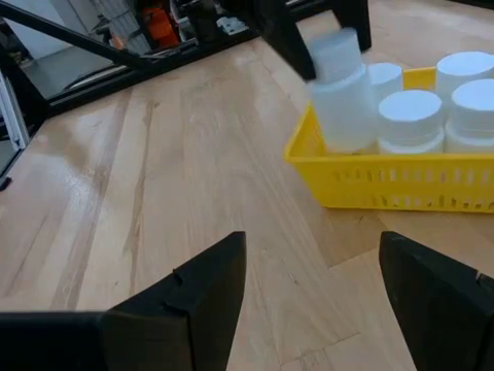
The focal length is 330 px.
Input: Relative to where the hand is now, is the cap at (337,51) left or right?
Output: right
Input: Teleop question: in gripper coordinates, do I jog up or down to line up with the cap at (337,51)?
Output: up
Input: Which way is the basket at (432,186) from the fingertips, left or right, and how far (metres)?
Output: right 0.082 m
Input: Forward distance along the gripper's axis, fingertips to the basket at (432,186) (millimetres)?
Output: 92 mm
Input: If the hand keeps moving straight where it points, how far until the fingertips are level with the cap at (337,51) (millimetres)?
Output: 102 mm
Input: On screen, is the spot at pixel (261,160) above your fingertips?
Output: yes
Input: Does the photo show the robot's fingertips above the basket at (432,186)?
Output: no
